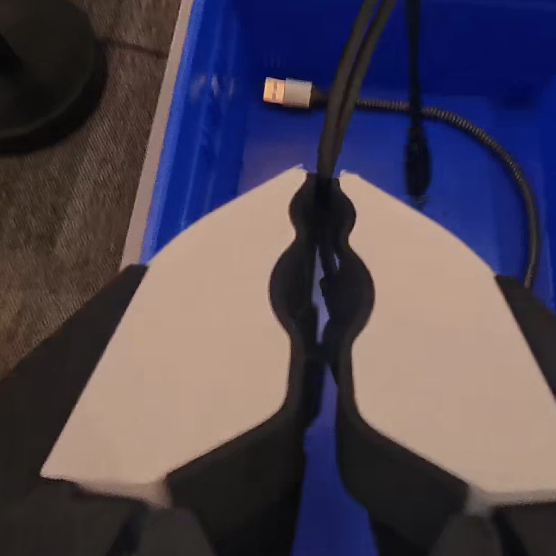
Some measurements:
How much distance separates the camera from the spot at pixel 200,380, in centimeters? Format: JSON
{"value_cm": 8}
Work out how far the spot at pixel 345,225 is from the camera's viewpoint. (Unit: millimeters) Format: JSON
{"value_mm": 112}
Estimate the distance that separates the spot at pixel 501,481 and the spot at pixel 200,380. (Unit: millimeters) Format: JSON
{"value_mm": 39}
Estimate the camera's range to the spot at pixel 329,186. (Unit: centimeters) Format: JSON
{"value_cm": 13}
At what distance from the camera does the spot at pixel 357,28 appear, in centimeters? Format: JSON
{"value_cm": 14}
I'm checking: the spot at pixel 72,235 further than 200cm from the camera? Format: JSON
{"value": false}
